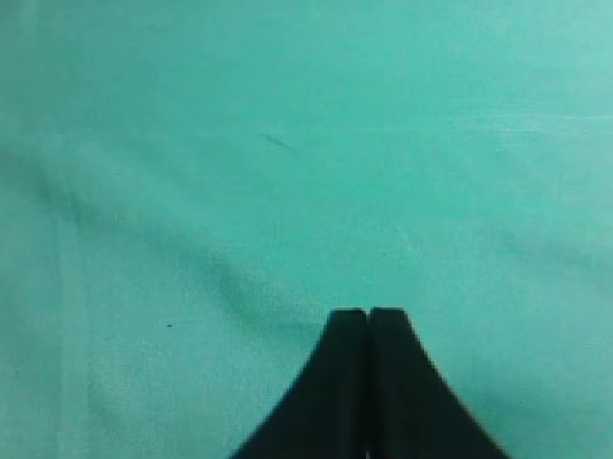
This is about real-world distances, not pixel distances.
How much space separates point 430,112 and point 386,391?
30.8 centimetres

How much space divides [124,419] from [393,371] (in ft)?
0.654

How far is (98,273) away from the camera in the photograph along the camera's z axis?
32.4cm

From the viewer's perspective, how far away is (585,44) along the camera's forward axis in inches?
16.40

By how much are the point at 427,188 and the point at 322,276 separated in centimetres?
7.4

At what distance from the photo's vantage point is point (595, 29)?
429mm

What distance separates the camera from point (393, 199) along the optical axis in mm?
337

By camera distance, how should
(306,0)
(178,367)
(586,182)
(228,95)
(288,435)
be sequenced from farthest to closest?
(306,0)
(228,95)
(586,182)
(178,367)
(288,435)

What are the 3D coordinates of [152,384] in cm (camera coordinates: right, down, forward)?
(-5.9, 5.9, 28.1)

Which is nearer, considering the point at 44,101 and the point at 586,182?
the point at 586,182

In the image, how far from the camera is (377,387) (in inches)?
3.76

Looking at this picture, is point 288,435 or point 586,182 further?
point 586,182

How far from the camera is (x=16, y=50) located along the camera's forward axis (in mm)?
473

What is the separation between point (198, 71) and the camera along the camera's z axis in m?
0.437

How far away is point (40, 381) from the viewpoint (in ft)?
0.943

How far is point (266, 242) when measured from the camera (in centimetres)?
32.5

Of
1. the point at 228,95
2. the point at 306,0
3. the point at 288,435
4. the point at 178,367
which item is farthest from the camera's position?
the point at 306,0

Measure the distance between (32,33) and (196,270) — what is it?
267 mm

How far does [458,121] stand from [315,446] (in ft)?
1.043

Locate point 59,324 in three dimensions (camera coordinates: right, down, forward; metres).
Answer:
(-0.103, 0.039, 0.306)

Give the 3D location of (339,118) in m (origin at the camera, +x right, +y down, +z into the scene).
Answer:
(0.018, -0.062, 0.388)

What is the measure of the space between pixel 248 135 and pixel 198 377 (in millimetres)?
152

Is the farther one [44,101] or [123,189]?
[44,101]
